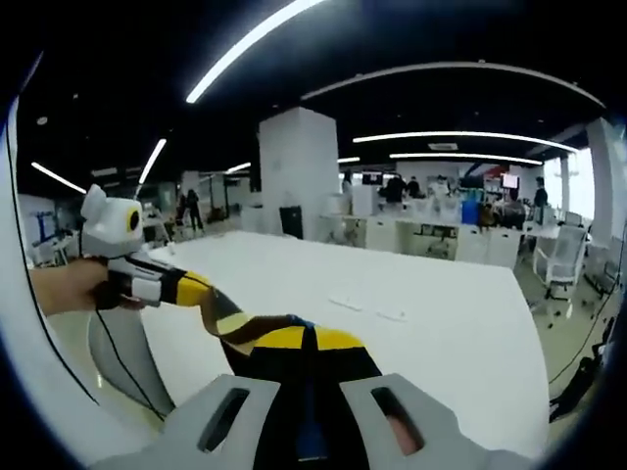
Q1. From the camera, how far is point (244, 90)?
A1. 2485 mm

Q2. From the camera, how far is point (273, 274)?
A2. 951 mm

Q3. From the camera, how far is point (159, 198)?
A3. 5195 mm

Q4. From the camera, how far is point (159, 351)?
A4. 390 mm

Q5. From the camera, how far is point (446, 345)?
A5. 386 mm

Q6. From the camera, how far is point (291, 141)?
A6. 3174 mm

